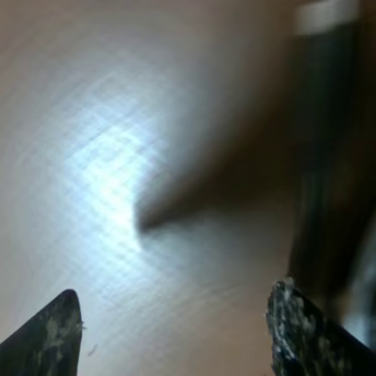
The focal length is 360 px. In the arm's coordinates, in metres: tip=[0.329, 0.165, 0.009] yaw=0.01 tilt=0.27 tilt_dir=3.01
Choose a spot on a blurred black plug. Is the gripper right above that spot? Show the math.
Blurred black plug: at (322, 120)
Going straight down, the gripper lands at: (183, 278)
Error right in the picture: about 0.033 m
Error up in the picture: about 0.054 m
Picture right, in the arm's axes = (cos(yaw), sin(yaw)) = (cos(0.01), sin(0.01)) = (1.000, 0.010)
Picture up, in the arm's axes = (-sin(yaw), cos(yaw)) = (-0.010, 1.000)
Move = error right * picture right + error up * picture up = 0.033 * (1.000, 0.010) + 0.054 * (-0.010, 1.000) = (0.032, 0.054) m
Target = tip + move = (0.329, 0.165) + (0.032, 0.054) = (0.361, 0.219) m
Distance to move = sqrt(0.032^2 + 0.054^2) = 0.063 m
Lined up (within 0.02 m)? 0.063 >= 0.02, so no
